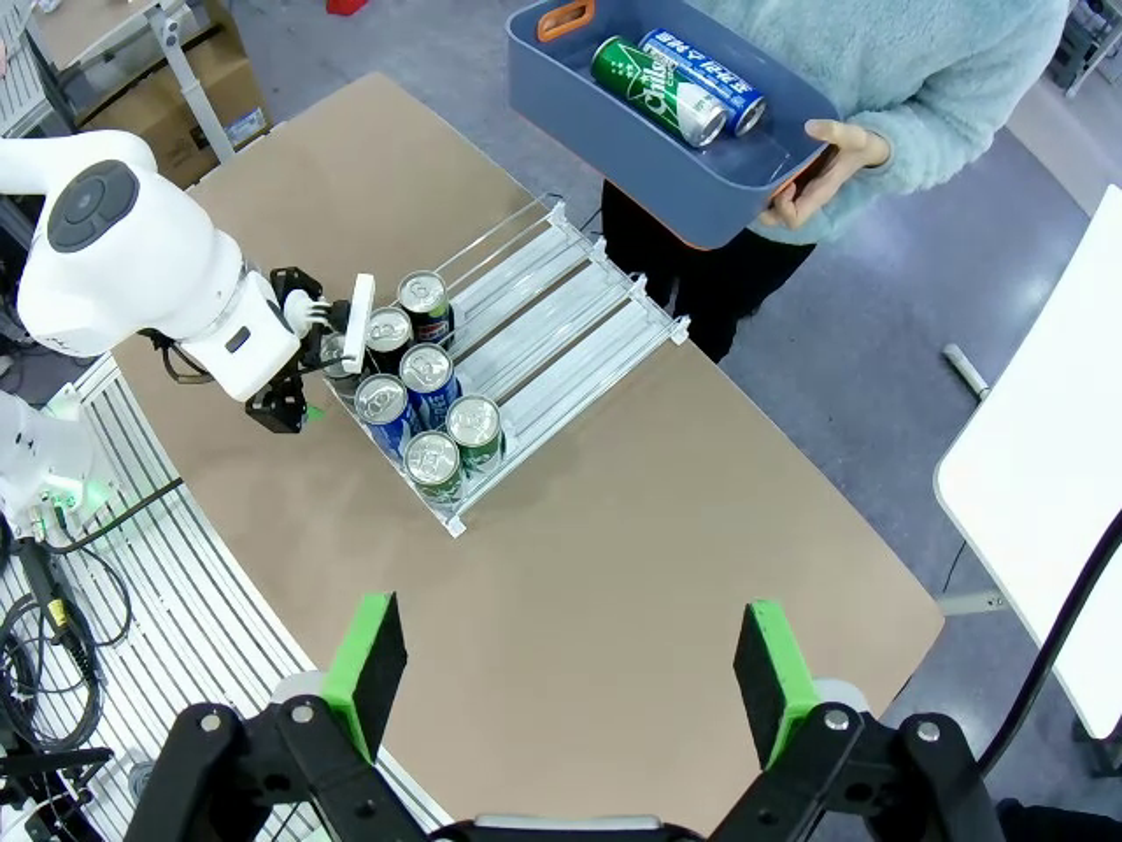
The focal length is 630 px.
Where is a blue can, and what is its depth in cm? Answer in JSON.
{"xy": [430, 381], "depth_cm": 59.3}
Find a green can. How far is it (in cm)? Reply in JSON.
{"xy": [474, 416], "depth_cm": 58.8}
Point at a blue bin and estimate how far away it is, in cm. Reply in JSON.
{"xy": [707, 192], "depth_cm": 50.1}
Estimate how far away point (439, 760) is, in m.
0.623
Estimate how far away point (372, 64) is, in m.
1.958
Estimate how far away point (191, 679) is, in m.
0.739
